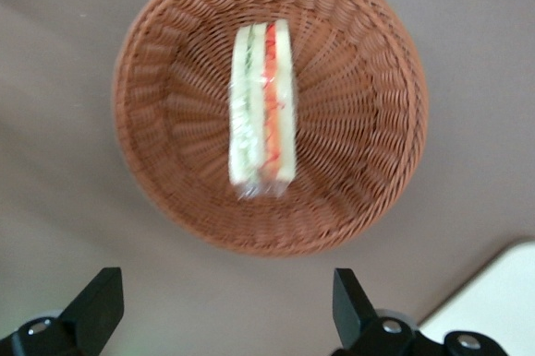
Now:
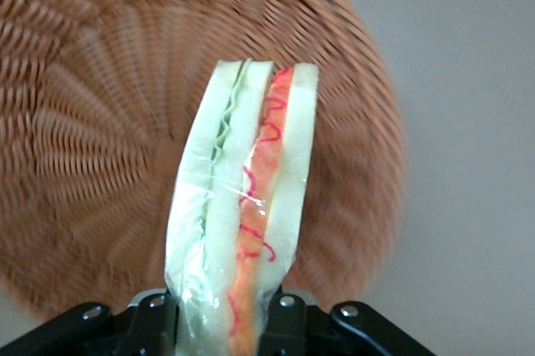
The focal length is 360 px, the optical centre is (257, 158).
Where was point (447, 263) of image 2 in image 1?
[469, 162]
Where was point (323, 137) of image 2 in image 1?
[367, 85]
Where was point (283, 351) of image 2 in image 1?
on the gripper
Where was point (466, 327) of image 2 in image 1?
[488, 207]
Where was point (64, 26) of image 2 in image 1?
[180, 37]
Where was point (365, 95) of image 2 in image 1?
[394, 54]
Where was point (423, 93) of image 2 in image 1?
[438, 40]
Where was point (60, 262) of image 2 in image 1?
[197, 196]
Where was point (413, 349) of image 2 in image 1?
on the gripper
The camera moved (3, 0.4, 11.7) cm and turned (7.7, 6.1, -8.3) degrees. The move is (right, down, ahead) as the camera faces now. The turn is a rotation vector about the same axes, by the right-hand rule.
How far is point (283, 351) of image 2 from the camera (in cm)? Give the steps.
Match in image 1: it moves with the camera, so can't triangulate
Depth by eye ≈ 8.7 cm
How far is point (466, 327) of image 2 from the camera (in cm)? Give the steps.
Match in image 1: (488, 207)
Lens distortion: small
With the camera's turn undone = (488, 207) rotated by (-7.7, -6.1, 8.3) degrees = (431, 283)
Parallax in y = 283 - 327 = -44 px
Pixels from centre = 283 - 158 = 125 px
Depth = (focal length * move down - pixels from centre * move ahead) / parallax = (360 * 0.4 - 125 * 11.7) / (-44) = (144 - 1462.5) / (-44) = -1318.5 / (-44) = 30.0 cm
